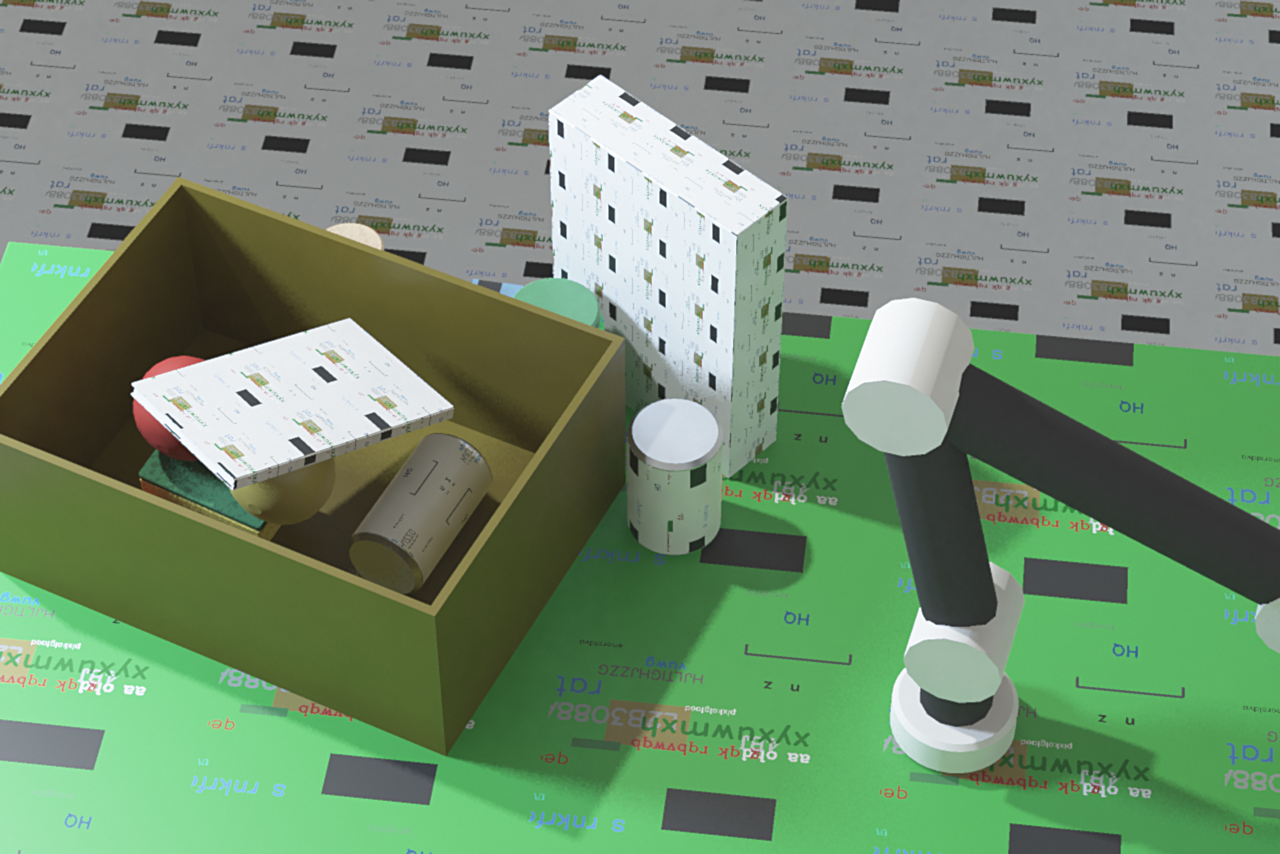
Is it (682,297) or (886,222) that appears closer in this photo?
(682,297)

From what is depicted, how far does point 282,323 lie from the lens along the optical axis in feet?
8.29

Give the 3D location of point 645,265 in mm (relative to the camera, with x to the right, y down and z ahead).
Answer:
(4, -125, 2385)

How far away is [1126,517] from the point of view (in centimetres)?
213.0

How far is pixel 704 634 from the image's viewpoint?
2.37 metres

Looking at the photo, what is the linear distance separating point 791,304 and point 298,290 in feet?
4.72

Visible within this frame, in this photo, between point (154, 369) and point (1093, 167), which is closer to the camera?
point (154, 369)

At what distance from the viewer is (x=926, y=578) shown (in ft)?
7.08

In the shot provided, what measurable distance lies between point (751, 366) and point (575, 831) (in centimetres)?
39.8

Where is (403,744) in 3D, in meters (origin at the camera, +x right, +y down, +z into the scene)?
(-0.177, 0.238, 2.303)

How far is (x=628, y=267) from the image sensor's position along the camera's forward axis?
240.5cm

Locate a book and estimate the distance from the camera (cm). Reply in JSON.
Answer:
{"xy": [291, 403], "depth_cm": 232.2}

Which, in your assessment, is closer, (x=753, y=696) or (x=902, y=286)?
(x=753, y=696)

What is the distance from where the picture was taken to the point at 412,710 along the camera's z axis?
7.452ft

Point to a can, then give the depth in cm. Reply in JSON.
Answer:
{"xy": [674, 476], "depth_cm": 234.7}

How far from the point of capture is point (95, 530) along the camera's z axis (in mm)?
2301

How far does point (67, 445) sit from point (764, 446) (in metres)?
0.56

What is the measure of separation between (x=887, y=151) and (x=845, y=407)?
2036 millimetres

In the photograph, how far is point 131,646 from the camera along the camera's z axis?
2.36 m
